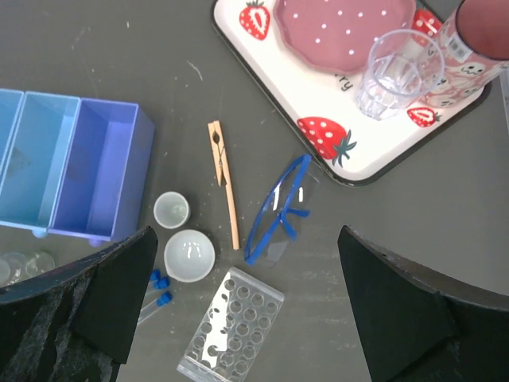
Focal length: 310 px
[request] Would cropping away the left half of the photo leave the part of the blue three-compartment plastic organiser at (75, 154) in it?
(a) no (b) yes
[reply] a
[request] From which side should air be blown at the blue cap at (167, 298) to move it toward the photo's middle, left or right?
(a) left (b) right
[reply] a
